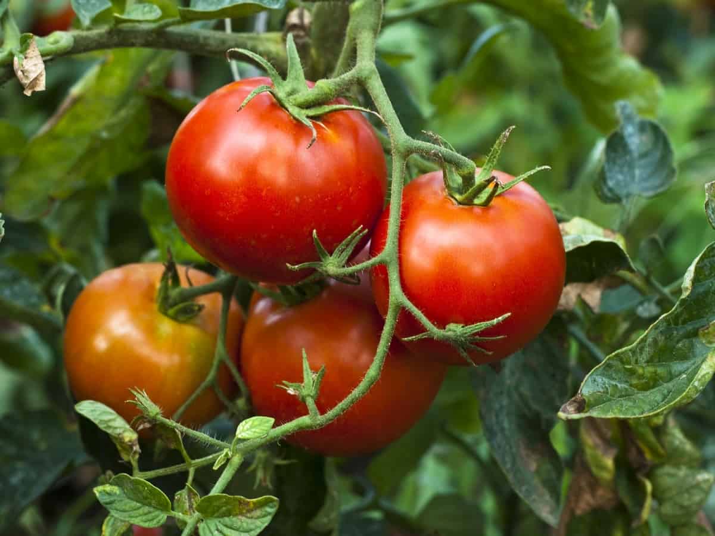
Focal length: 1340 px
Which one is more distant from the lens: the green leaf near [527, 422] or the ripe red tomato near [271, 183]?
=> green leaf
What is the real-world size of the tomato calyx near [292, 88] at its longest, in m? Number only.
=> 0.050
How broad is the green leaf near [527, 422], in m? Number only.
=> 0.027
